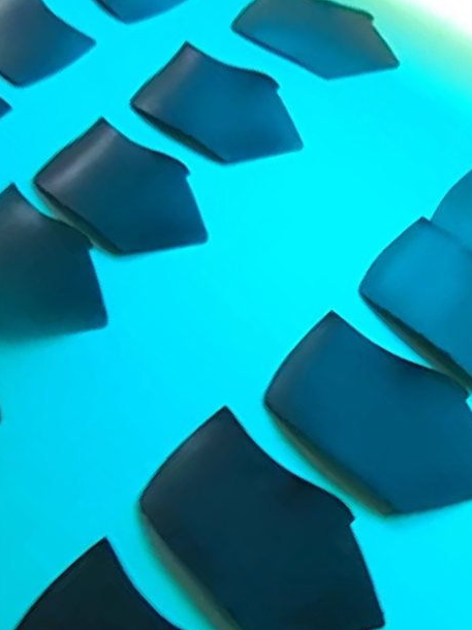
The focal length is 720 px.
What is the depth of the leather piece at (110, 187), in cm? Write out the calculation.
Opposite edges: (74, 140), (198, 244)
Physical size ≈ 10.9 cm
Size in the image = √((198 − 74)² + (244 − 140)²) = 162 px
Depth = focal length × physical size ÷ size in the image = 720 × 10.9 ÷ 162 = 48.4 cm
